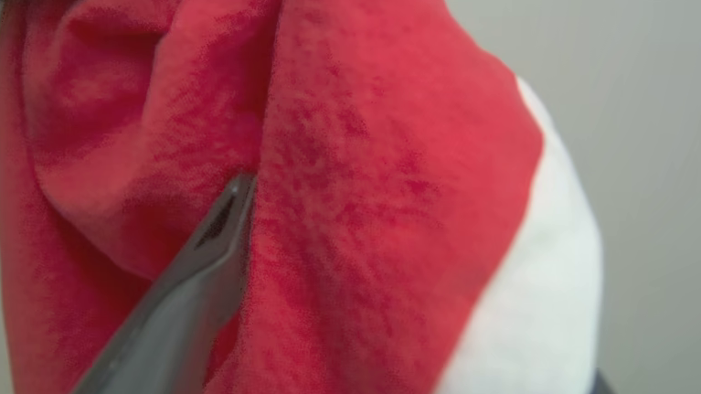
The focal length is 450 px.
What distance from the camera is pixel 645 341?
55.5 centimetres

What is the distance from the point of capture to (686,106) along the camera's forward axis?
444 mm

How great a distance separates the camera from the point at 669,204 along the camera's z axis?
485 millimetres

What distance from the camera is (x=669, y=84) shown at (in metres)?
0.44

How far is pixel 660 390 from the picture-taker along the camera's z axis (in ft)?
1.87

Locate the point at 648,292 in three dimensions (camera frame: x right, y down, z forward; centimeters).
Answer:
(35.4, 11.3, 53.1)

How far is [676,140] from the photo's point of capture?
45.9cm

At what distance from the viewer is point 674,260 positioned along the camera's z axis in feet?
1.66

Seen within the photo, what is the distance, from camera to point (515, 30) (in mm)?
496

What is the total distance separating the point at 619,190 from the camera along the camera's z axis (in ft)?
1.66

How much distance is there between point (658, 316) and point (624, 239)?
107 mm

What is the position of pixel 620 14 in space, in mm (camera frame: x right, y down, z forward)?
(278, -188, 442)

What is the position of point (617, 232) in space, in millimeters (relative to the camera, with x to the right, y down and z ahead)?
(313, 42, 523)
